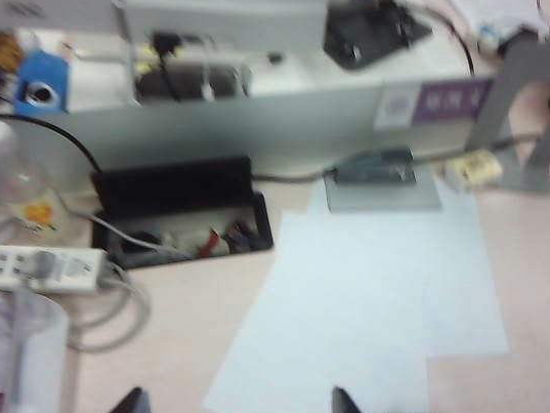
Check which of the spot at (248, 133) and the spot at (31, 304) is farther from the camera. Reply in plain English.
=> Seen from the camera, of the spot at (248, 133) and the spot at (31, 304) the further one is the spot at (248, 133).
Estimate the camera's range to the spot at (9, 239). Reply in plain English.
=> The depth at the spot at (9, 239) is 683 mm.
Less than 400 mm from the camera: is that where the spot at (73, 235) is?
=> No
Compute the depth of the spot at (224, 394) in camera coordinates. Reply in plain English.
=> From the lens, the spot at (224, 394) is about 567 mm away.
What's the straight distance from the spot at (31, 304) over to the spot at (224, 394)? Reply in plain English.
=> The real-world distance between the spot at (31, 304) and the spot at (224, 394) is approximately 265 mm.
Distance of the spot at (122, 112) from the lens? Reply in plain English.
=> The spot at (122, 112) has a depth from the camera of 620 mm.
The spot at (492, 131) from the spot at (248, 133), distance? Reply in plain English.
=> The real-world distance between the spot at (492, 131) and the spot at (248, 133) is approximately 396 mm.
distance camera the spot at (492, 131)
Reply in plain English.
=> The distance between the camera and the spot at (492, 131) comes out to 752 mm.
